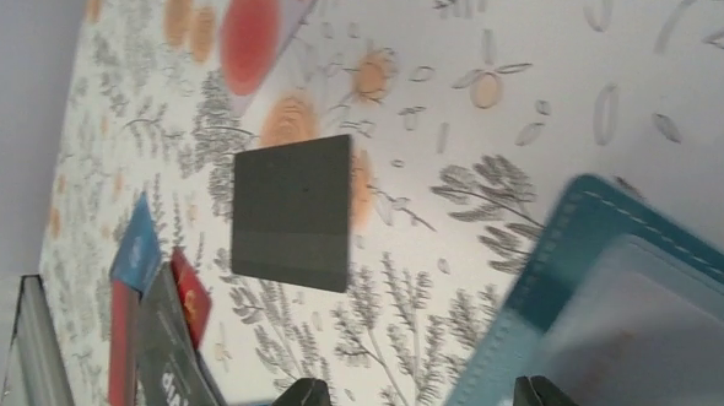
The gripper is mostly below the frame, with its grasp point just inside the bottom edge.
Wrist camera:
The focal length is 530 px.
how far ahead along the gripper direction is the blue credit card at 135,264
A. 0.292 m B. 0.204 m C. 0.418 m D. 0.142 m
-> B
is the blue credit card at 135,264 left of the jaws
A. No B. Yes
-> B
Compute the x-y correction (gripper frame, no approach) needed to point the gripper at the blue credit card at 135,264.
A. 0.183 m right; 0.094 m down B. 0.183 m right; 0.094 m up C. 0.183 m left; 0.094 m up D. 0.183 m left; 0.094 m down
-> D
